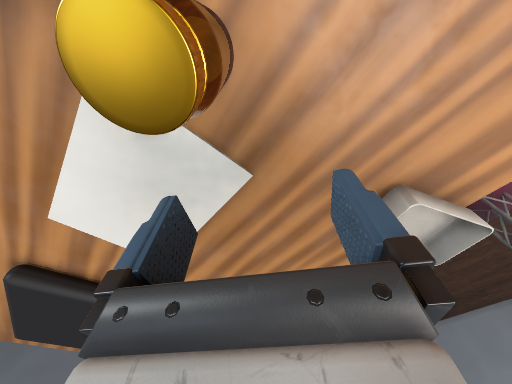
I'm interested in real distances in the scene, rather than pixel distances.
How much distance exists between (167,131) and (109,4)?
0.040 m

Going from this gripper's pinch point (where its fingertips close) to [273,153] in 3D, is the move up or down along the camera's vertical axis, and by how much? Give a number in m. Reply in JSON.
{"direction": "up", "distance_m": 0.048}

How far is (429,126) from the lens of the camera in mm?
186

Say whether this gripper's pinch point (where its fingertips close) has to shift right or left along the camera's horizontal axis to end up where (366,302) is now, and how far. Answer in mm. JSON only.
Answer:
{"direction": "right", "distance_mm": 29}

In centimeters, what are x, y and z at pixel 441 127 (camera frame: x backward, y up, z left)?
(-18.6, 6.0, -17.3)

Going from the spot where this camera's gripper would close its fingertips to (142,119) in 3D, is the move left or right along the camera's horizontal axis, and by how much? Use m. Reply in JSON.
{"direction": "left", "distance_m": 0.047}

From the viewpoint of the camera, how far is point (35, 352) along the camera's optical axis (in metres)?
1.513

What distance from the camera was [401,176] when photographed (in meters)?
0.220

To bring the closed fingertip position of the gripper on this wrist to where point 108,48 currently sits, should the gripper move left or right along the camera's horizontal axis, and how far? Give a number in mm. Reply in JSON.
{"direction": "left", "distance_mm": 50}

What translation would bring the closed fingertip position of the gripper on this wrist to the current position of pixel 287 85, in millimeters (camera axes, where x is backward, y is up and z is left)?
(-34, 97, -25)

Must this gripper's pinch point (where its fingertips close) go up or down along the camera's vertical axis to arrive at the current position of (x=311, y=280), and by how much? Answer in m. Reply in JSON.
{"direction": "down", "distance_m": 0.018}

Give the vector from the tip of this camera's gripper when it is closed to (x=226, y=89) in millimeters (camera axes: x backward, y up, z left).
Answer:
(-36, 95, 25)

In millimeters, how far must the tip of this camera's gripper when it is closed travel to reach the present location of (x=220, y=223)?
147

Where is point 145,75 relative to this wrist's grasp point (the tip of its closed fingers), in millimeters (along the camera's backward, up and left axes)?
(59, 51, 40)

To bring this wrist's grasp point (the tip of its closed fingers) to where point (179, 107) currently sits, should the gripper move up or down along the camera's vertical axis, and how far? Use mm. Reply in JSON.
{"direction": "up", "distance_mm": 42}

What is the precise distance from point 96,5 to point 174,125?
39mm

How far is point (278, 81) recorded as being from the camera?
163mm

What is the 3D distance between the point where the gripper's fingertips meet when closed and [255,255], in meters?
0.201

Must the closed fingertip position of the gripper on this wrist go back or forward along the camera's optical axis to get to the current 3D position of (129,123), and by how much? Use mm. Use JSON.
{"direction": "back", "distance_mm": 49}

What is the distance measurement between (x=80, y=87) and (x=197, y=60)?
45 mm
